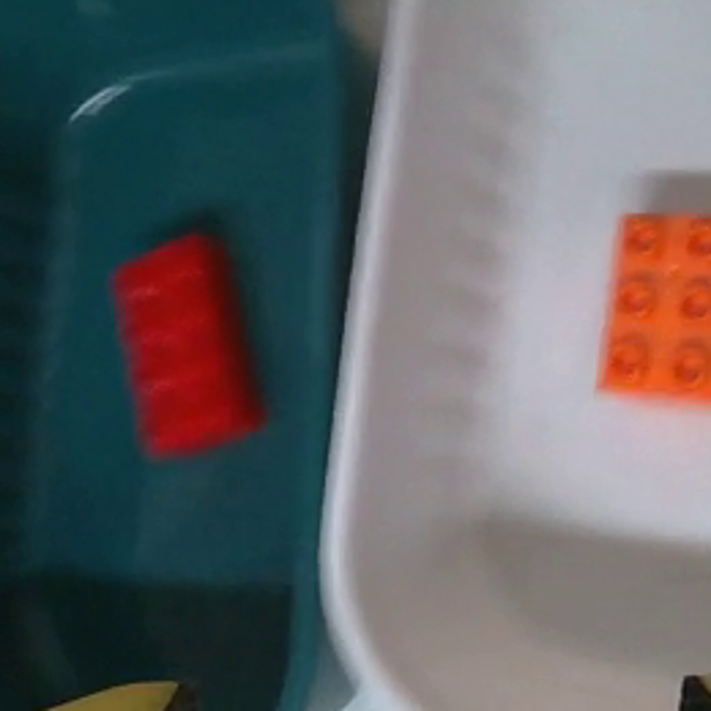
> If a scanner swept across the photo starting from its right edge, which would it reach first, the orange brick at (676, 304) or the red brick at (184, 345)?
the orange brick
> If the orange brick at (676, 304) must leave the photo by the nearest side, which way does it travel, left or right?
right
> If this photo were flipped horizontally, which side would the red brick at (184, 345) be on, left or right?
right
